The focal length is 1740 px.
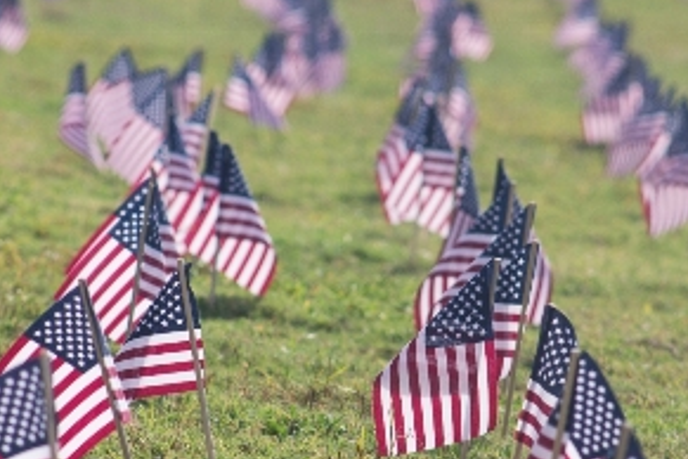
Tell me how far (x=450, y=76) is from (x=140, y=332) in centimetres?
1487

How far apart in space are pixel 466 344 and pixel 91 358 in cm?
292

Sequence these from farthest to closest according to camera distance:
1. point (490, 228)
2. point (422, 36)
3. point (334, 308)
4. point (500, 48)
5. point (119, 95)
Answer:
point (500, 48) > point (422, 36) > point (119, 95) > point (334, 308) > point (490, 228)

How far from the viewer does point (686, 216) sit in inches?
980

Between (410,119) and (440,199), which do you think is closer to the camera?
(440,199)

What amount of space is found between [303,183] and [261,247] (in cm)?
1062

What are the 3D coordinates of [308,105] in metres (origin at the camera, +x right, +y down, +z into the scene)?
(-0.73, -2.54, 35.85)

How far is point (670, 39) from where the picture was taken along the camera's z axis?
55920 millimetres

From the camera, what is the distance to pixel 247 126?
32.9m

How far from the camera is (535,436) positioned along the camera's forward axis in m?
12.5

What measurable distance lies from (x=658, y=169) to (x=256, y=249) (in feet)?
31.8

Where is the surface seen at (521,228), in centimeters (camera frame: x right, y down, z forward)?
(153, -1, 1513)

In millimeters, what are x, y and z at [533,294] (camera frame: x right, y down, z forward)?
(1757, 606, 16254)

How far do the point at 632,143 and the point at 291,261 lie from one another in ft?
30.8

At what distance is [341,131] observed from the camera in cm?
3324

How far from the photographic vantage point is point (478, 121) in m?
36.3

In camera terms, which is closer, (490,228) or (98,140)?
(490,228)

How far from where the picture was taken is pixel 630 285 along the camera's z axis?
22615 millimetres

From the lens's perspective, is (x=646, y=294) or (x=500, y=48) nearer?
(x=646, y=294)

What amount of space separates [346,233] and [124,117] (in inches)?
133

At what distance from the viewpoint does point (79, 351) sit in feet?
39.3

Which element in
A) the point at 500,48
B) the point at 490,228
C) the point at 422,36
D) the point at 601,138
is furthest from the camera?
the point at 500,48

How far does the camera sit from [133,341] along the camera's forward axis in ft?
43.1
